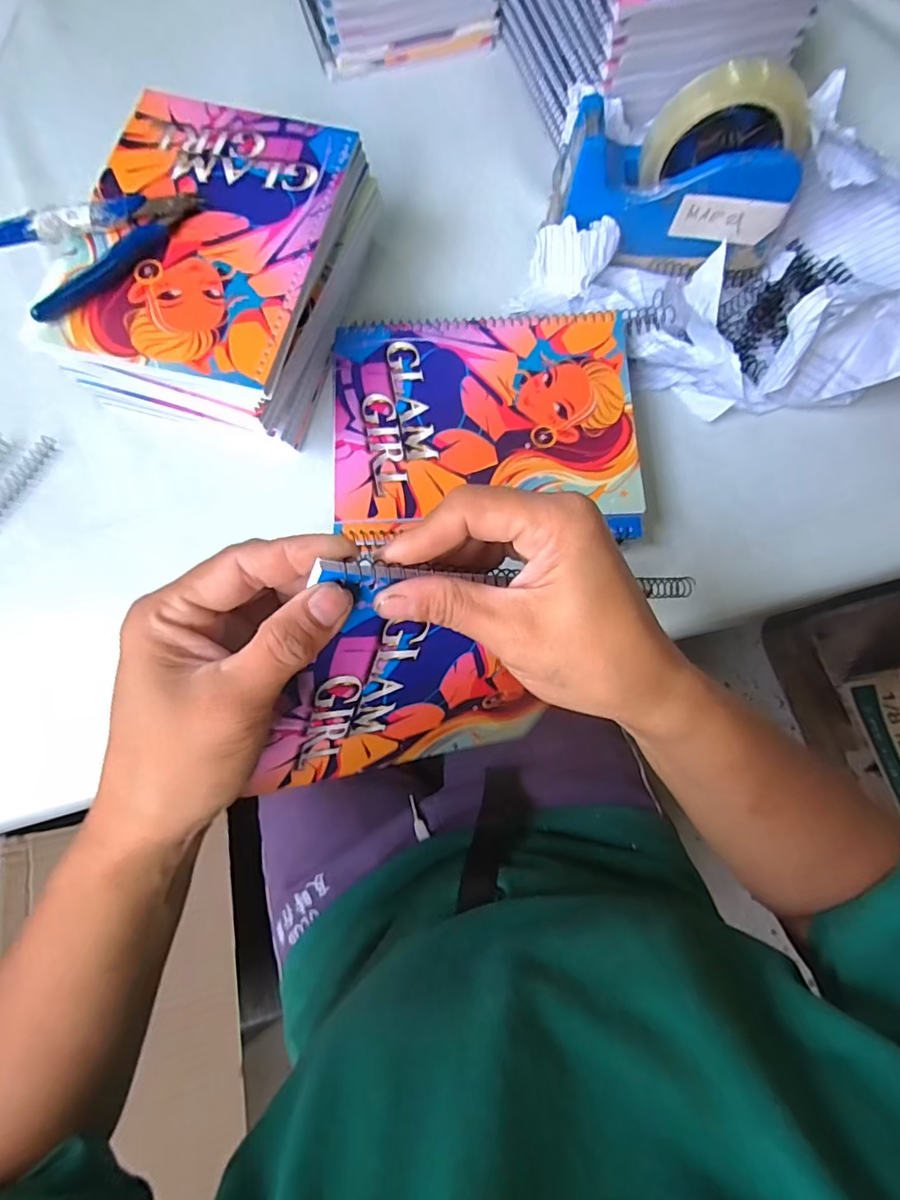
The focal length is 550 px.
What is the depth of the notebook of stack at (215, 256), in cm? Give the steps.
Edges: (257, 112), (152, 370)
Physical size ≈ 17.0 cm
Size in the image = √((257 - 152)² + (370 - 112)²) = 279 px
Distance from the camera = focal length · physical size / size in the image = 550 · 17.0 / 279 = 33.5 cm
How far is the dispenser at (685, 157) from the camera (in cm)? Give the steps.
Edges: (557, 170), (802, 170)
Physical size ≈ 17.0 cm
Size in the image = 802 - 557 = 245 px
Distance from the camera = focal length · physical size / size in the image = 550 · 17.0 / 245 = 38.2 cm
